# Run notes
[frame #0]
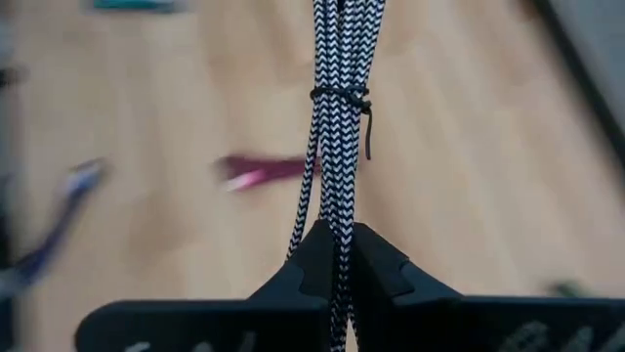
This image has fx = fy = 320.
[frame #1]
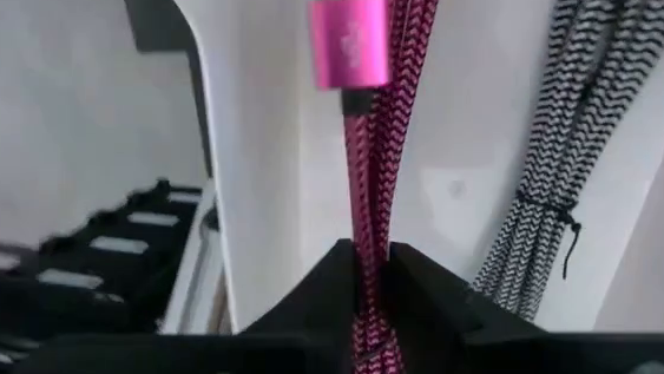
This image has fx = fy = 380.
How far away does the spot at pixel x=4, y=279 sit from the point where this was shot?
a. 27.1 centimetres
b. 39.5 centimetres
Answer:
a
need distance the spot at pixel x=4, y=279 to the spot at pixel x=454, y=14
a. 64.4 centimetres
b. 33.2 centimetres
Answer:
b
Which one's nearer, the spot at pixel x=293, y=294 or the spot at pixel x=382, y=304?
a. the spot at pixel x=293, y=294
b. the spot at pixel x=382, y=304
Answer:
a
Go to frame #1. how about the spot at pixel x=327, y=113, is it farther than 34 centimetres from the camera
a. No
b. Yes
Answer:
a
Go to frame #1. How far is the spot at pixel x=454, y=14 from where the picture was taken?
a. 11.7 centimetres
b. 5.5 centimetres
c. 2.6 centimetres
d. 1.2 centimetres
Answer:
a
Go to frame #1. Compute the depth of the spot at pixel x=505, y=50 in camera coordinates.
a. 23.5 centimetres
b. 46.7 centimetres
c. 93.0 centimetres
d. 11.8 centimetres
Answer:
d
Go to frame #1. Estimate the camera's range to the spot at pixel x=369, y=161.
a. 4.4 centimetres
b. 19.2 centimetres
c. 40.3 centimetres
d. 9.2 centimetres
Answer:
d
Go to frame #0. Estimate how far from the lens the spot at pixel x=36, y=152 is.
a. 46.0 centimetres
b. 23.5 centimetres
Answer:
a
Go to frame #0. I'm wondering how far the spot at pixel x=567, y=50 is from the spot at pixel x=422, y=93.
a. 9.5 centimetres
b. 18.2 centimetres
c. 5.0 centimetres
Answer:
b
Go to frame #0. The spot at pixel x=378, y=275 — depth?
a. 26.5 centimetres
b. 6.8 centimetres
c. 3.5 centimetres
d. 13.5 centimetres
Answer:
b
